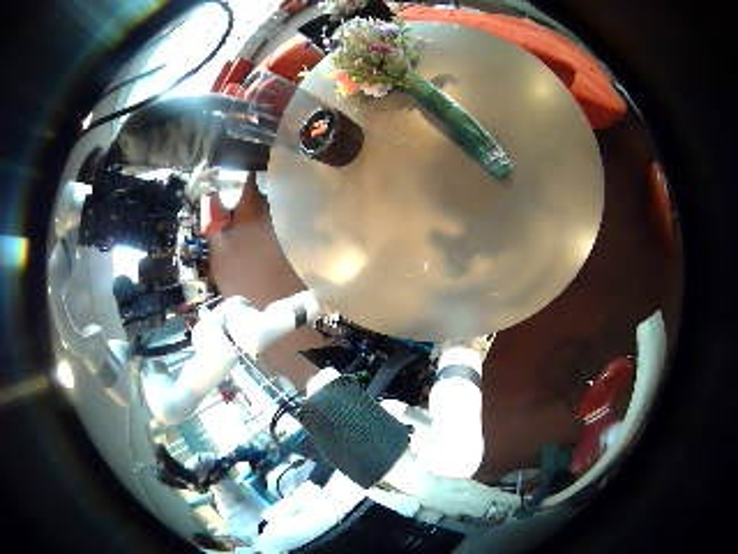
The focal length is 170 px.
From the camera's point of view, how much farther is the surface at x=305, y=241 than the surface at x=370, y=220 (centimeters)? Round it.
Answer: around 11 centimetres
From the camera's point of view, how much farther is the surface at x=250, y=278 than the round table at x=439, y=220 (centimeters)? Round it.
Answer: around 194 centimetres
From the camera's point of view, how much farther is the surface at x=374, y=308 than the surface at x=467, y=315 (centimeters)? Round it.
Answer: around 10 centimetres
Need depth of the vase at x=330, y=135 from the camera. Answer in centimeters. Round it.
Answer: around 27 centimetres
closer to camera: the surface at x=476, y=225 or the surface at x=423, y=206?
Answer: the surface at x=476, y=225
